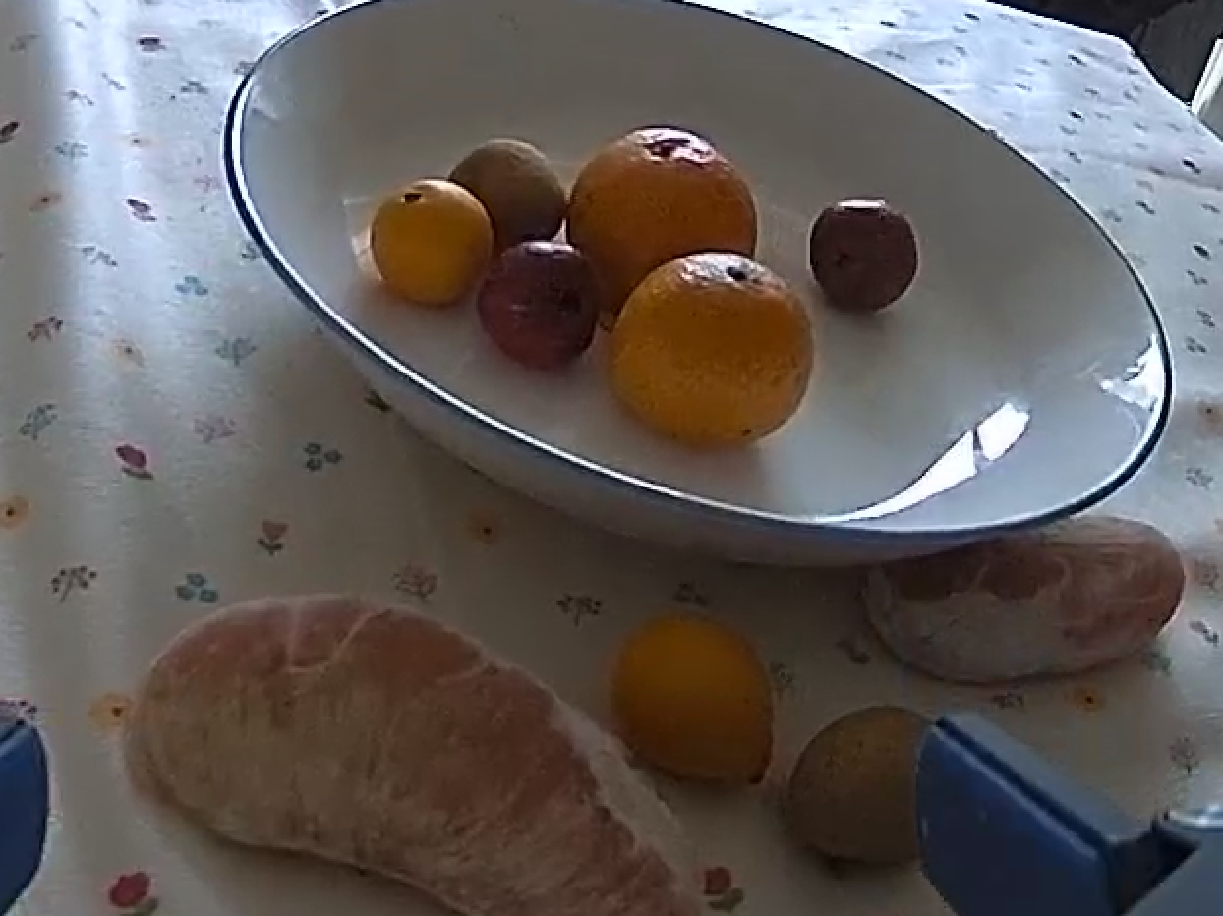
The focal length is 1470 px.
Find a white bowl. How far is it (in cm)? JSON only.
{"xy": [1011, 392], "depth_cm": 31.2}
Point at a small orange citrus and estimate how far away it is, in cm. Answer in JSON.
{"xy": [704, 339], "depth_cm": 27.4}
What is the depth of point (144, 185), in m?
0.33
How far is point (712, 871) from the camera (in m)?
0.21
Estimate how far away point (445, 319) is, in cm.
30.1
